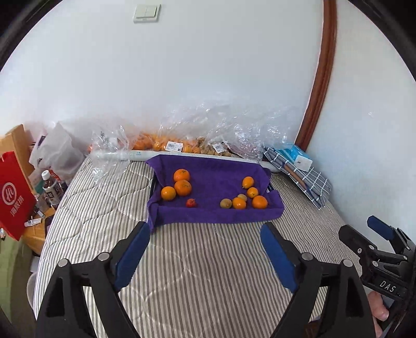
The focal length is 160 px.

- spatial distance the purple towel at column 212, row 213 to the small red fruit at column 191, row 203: 5.7 cm
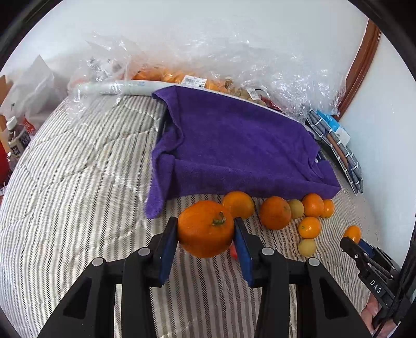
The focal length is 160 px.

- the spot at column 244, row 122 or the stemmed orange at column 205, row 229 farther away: the spot at column 244, row 122
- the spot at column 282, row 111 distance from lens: 35.9 cm
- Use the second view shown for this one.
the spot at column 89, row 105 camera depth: 23.2 cm
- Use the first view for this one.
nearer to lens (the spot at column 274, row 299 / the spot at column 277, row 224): the spot at column 274, row 299
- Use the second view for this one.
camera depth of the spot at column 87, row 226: 12.4 cm
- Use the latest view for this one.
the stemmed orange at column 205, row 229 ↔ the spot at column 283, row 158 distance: 23.5 cm
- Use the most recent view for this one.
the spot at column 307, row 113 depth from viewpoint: 37.8 cm
